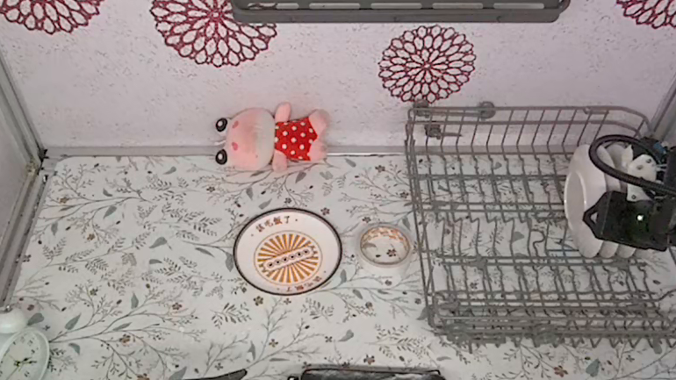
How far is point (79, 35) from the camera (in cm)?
109.2
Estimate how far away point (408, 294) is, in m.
1.04
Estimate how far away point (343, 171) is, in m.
1.21
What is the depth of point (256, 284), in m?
1.03
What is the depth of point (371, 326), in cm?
100.4
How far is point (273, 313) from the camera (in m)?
1.02
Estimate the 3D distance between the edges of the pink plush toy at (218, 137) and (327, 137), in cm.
19.7
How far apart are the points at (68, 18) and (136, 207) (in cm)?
33.0
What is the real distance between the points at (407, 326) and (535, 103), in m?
0.51
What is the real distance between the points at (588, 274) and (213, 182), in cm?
65.9
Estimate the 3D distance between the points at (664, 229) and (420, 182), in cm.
49.4
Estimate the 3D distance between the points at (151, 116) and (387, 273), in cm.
53.2
